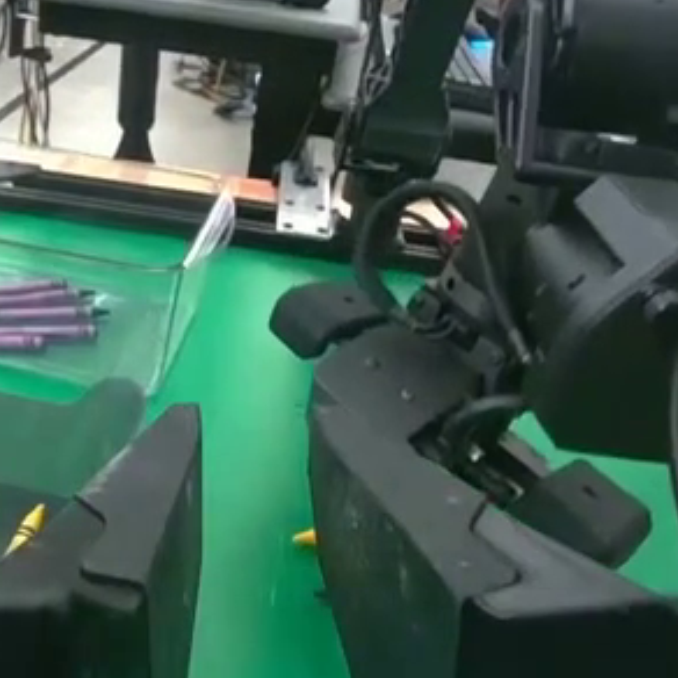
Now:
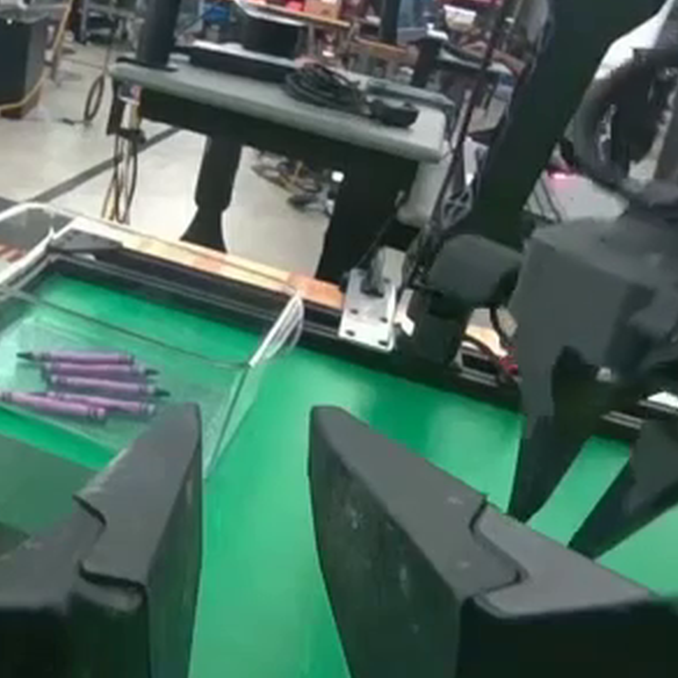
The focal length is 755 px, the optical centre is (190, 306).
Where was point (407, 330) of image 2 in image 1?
[345, 215]
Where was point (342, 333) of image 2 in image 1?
[280, 227]
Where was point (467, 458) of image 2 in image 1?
hidden
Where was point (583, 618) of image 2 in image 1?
on the gripper
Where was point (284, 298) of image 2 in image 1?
[213, 197]
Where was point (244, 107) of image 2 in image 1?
[150, 7]
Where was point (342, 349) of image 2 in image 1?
[281, 242]
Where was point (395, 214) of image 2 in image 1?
[320, 101]
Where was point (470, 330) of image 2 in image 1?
[409, 207]
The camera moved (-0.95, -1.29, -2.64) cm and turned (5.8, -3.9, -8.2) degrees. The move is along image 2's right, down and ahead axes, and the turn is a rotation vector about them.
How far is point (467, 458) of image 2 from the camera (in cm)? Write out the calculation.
Same point in image 1: hidden, so can't triangulate
Depth by eye: about 58.6 cm
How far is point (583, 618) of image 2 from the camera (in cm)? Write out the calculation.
Same point in image 1: it moves with the camera, so can't triangulate
Depth by eye: about 4.4 cm
